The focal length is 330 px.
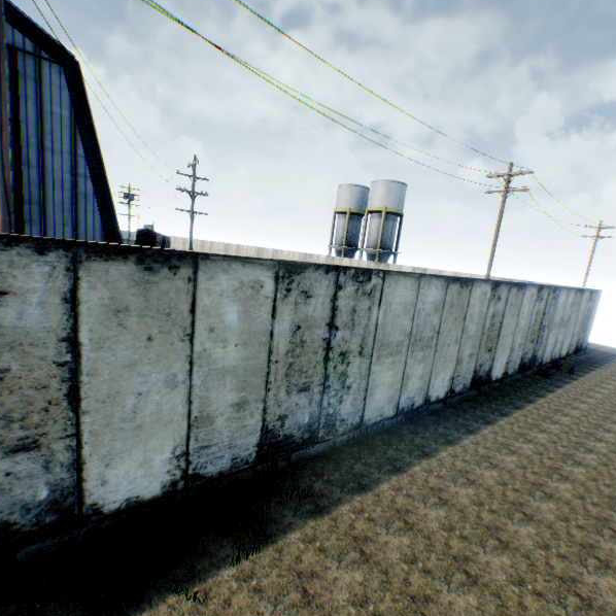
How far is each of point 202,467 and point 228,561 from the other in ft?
4.09

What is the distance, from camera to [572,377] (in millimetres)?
13930

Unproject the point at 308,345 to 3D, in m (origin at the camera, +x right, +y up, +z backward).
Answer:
(0.02, -0.65, -5.63)

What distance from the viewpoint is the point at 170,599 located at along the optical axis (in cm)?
366

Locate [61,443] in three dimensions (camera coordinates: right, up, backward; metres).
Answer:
(-2.74, -1.51, -3.71)

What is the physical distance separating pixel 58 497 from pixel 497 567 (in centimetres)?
571

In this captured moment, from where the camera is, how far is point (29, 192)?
1639 cm

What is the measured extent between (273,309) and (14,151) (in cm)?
1829

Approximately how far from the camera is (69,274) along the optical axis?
11.4 ft

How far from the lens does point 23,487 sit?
3.58 m

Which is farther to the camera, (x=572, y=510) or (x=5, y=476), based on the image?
(x=572, y=510)

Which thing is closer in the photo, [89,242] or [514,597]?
[89,242]

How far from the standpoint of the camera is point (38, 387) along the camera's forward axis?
349cm

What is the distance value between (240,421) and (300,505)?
65.9 inches

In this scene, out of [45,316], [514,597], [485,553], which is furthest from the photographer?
[485,553]

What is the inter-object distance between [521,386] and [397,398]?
739 cm

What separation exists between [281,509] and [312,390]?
1.90 m

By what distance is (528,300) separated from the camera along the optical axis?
1139 cm

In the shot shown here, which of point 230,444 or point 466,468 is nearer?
point 230,444

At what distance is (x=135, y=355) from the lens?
3996 millimetres

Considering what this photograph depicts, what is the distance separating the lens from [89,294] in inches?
142

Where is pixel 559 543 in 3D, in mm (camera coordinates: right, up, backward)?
(3928, -3667, -4972)

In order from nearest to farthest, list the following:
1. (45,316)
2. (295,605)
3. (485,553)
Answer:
(45,316) → (295,605) → (485,553)
